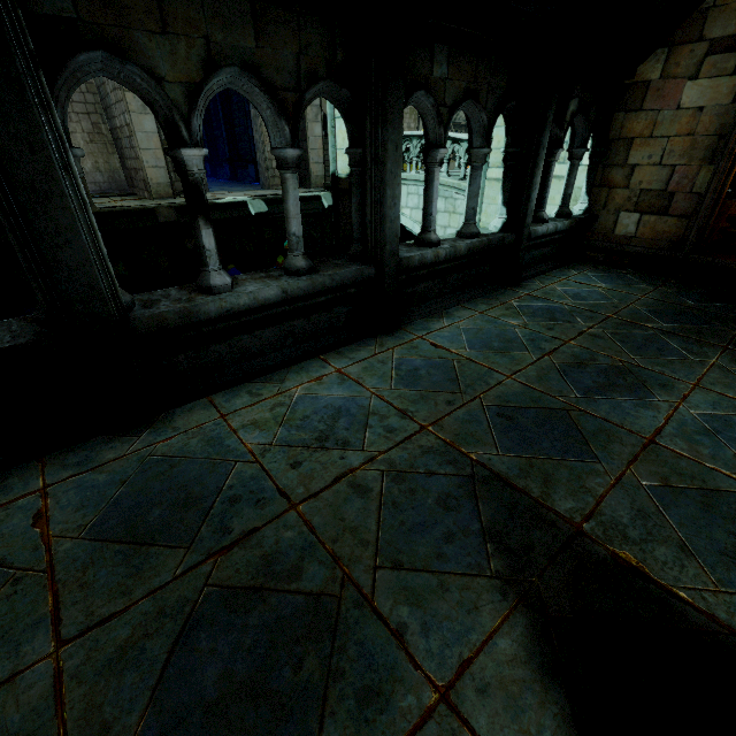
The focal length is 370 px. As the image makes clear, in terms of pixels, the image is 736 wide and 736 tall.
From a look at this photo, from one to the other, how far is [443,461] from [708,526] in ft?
5.83

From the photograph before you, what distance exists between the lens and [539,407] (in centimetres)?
362

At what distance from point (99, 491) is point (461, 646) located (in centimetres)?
269

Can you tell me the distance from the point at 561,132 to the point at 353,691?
8.12 m

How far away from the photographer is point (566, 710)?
1.66m

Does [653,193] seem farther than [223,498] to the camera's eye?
Yes

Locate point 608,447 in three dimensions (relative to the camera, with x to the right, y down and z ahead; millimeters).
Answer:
(2042, 677, 3119)

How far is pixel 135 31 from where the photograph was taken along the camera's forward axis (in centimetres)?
264

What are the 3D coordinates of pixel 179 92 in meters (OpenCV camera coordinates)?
(-1.50, -2.20, 2.93)

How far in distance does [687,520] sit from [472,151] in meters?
5.14

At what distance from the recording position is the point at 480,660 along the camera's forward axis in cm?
182

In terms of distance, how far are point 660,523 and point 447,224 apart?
35.9 ft

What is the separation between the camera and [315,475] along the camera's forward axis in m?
2.88

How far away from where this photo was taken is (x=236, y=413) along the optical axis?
358cm

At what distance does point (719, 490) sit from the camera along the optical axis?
2.72m

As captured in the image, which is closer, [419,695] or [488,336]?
[419,695]

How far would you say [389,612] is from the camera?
2.02m

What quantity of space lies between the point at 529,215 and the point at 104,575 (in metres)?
7.15

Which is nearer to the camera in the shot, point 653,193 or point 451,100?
point 451,100

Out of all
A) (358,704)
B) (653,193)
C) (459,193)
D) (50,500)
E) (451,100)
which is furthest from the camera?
(459,193)

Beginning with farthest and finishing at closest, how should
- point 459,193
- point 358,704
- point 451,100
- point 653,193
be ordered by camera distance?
1. point 459,193
2. point 653,193
3. point 451,100
4. point 358,704

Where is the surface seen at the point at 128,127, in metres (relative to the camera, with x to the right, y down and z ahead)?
(-8.04, -8.08, 12.34)

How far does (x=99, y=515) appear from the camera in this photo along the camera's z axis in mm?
2572
